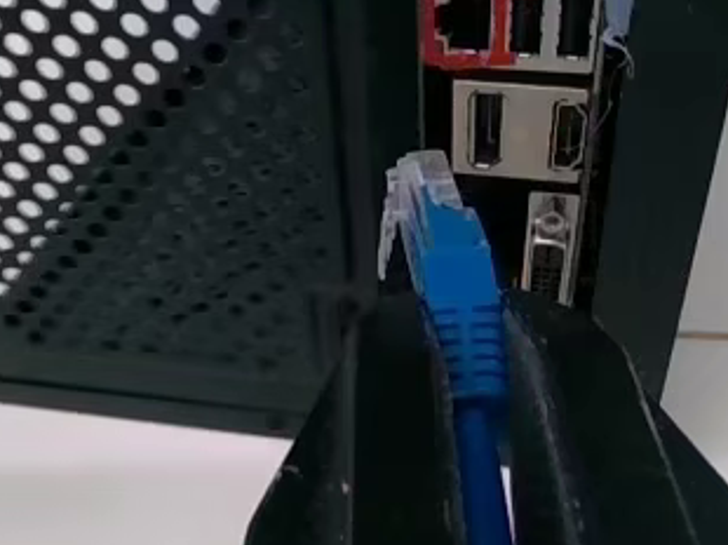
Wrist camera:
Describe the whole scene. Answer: Dark gripper fingers hold a blue cable with a clear plastic plug in front of a panel of ports on what looks like a computer. One port near the top is outlined in red, and a dark perforated panel fills the left side. White surfaces show at the bottom left and along the right edge.
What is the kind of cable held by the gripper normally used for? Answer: It is normally used to connect a computer or other device to a wired network.
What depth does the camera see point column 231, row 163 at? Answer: 7.7 inches
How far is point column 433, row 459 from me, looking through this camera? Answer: 2.7 inches
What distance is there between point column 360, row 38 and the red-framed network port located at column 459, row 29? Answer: 0.7 inches
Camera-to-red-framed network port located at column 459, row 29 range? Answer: 6.7 inches
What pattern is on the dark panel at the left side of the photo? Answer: It has rows of small round holes, with white showing through many of them.
